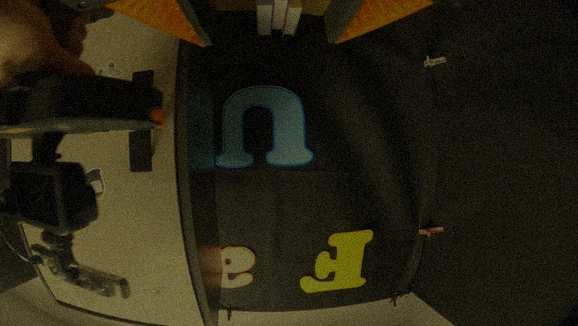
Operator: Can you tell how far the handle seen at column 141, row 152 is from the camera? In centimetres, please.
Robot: ~25.9 cm
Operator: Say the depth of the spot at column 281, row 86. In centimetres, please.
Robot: ~76.4 cm
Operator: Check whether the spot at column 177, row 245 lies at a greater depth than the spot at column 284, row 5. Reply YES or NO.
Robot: NO
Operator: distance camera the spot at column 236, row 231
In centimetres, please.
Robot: ~80.1 cm
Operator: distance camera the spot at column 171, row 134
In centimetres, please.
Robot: ~29.3 cm
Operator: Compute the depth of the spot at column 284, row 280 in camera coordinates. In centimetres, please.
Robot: ~84.5 cm
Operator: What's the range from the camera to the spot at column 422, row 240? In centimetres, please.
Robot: ~87.8 cm
